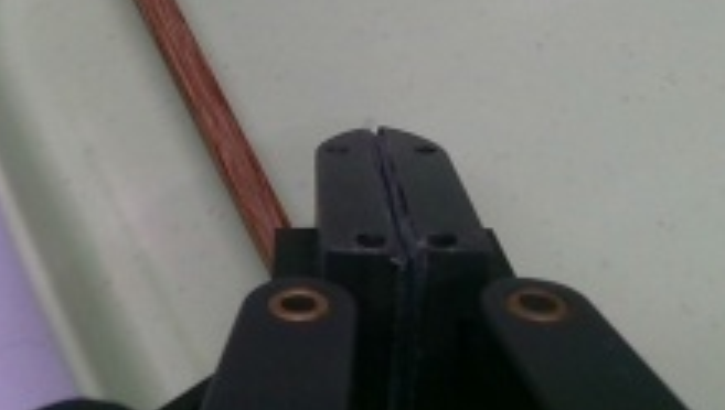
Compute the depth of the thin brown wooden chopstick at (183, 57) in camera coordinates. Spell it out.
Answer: twelve centimetres
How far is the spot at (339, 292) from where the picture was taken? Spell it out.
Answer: seven centimetres
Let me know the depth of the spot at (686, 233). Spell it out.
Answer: twelve centimetres
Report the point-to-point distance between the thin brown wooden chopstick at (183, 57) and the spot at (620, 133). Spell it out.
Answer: eight centimetres
